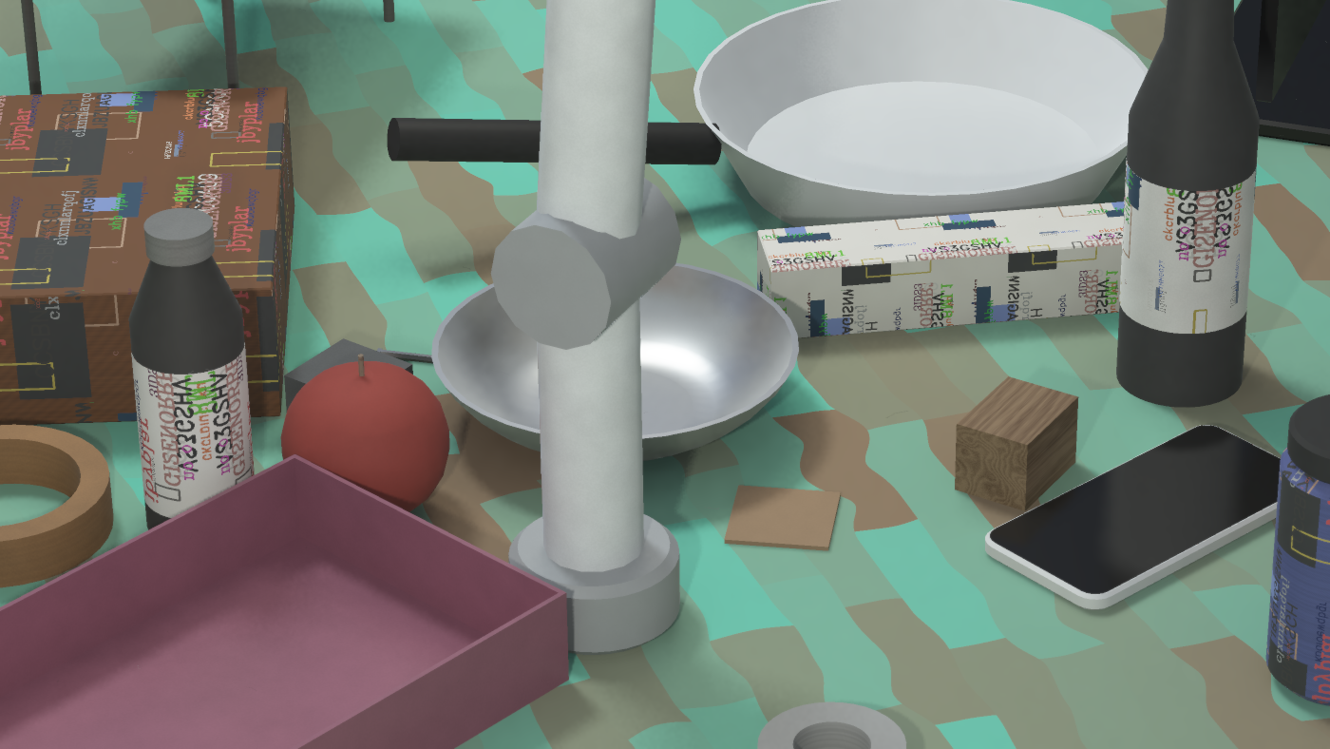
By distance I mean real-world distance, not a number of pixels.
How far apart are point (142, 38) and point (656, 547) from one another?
66.1cm

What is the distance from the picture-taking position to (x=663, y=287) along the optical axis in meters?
2.009

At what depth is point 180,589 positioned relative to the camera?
1817 millimetres

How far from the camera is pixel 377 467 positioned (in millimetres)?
1837

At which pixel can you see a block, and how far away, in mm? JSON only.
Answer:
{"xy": [1016, 443], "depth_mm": 1866}

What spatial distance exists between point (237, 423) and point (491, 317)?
0.613ft

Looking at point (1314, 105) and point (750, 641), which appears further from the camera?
point (1314, 105)

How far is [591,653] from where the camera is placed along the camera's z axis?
1781 millimetres

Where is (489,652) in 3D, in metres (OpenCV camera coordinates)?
(-0.073, 0.115, 1.720)

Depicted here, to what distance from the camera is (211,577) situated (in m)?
1.829

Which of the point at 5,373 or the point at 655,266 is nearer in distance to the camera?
the point at 655,266

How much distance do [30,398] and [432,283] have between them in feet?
0.745

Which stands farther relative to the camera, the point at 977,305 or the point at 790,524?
the point at 977,305

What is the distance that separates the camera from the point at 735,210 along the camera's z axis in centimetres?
213.7

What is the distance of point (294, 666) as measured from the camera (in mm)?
1773

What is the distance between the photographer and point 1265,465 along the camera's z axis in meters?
1.897

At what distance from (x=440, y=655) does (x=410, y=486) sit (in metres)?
0.100

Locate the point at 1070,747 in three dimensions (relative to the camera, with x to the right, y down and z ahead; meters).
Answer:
(0.168, 0.155, 1.720)

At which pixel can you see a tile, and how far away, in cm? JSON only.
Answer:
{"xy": [783, 518], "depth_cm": 187.3}
